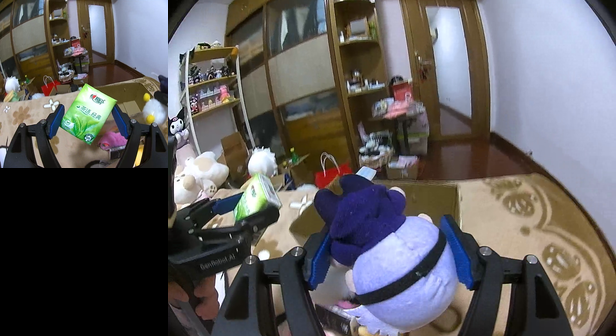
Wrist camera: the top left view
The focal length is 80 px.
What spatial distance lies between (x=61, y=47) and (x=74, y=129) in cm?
145.7

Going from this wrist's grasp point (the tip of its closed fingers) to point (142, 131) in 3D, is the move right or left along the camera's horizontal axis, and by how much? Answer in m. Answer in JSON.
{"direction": "right", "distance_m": 0.050}

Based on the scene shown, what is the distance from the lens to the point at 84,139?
83 mm

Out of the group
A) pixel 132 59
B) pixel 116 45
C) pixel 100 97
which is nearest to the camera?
pixel 100 97

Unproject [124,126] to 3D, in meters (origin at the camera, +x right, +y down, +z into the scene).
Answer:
(0.039, 0.042, 0.063)

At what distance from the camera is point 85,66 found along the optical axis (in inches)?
62.01

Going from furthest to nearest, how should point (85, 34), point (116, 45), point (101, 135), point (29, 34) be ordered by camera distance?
point (116, 45) > point (85, 34) > point (29, 34) > point (101, 135)

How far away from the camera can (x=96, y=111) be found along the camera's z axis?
0.311ft

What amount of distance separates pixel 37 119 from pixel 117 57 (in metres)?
2.219

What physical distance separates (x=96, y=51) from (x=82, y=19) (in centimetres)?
93.5

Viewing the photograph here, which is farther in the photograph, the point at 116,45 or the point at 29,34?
the point at 116,45

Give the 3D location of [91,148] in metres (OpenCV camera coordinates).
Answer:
(0.020, 0.211, 0.197)

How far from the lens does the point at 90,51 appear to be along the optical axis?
6.026ft

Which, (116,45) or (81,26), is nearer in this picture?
(81,26)

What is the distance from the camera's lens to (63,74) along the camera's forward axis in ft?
4.096

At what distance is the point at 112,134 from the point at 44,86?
861 mm

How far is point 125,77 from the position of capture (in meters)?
1.460

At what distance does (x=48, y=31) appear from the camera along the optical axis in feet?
3.003

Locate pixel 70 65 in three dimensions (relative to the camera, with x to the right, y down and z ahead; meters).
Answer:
(-0.251, -0.339, 1.423)

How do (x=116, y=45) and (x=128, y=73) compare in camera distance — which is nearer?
(x=128, y=73)

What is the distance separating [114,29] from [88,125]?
2289mm

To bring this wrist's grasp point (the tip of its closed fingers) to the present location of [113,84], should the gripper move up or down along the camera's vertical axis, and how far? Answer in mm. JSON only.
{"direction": "up", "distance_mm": 32}

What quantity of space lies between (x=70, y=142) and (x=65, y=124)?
20.3 cm

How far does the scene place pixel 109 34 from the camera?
5.484 ft

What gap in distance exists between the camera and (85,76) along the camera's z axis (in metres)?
1.294

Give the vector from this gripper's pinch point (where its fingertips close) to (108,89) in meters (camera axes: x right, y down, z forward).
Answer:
(0.087, -0.013, 0.167)

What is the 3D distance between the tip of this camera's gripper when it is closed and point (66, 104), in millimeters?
282
